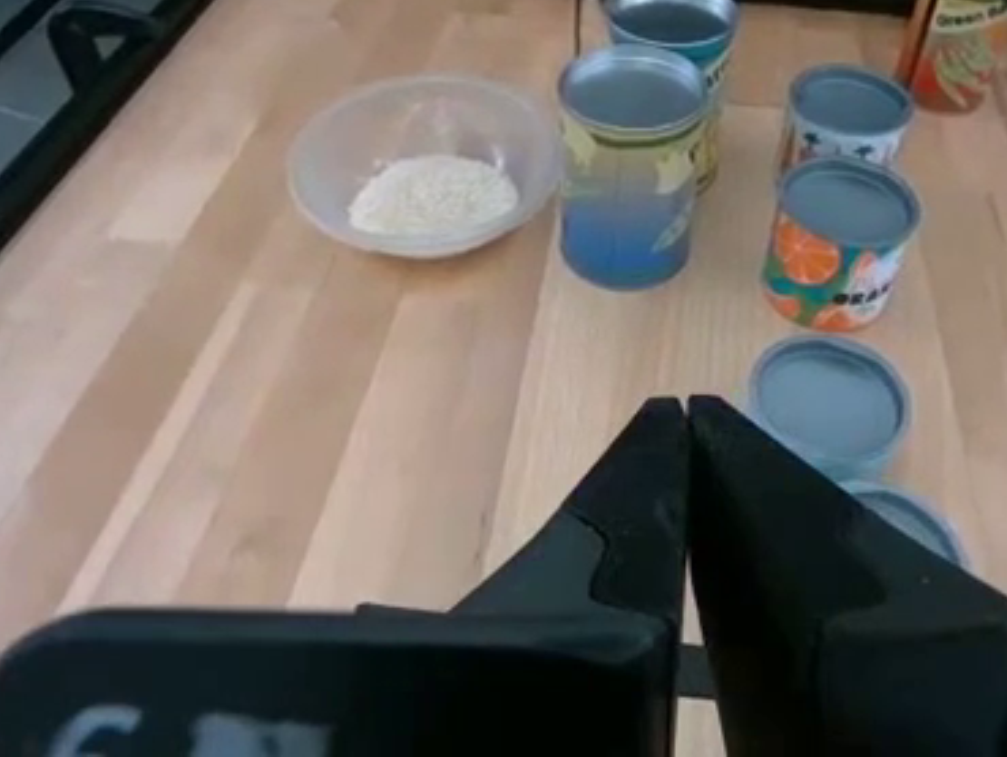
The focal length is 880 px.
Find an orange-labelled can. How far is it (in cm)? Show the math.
Location: (959, 31)
Edge pixels: (910, 27), (1003, 58)
Apparent span = sqrt((1003 - 910)^2 + (58 - 27)^2) = 98 px
Physical span ≈ 6.8 cm
Distance = focal length * physical span / apparent span = 880 * 6.8 / 98 = 61.1 cm
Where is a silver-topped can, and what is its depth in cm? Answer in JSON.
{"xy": [670, 12], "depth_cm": 44.6}
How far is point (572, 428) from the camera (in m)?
0.384
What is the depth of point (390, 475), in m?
0.415
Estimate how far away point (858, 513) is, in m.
0.074
